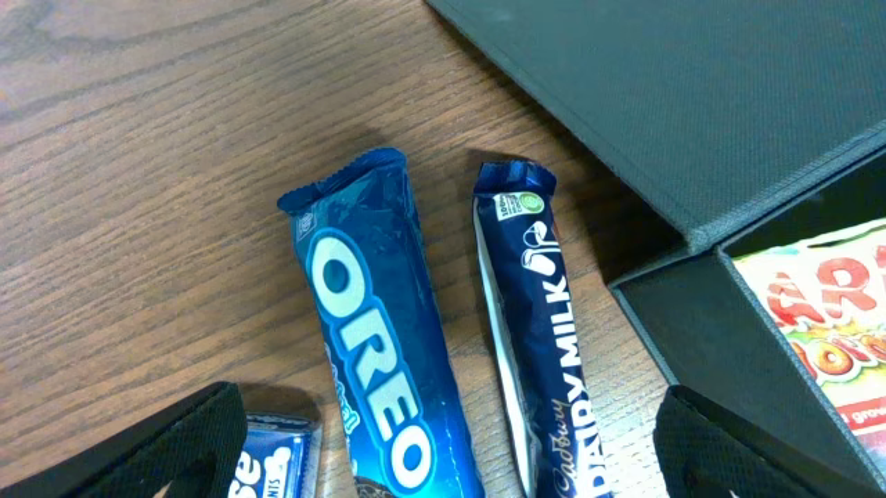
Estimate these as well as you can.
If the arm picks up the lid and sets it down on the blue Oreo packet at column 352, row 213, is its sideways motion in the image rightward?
No.
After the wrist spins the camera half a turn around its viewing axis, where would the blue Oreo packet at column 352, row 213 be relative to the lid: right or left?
Right.
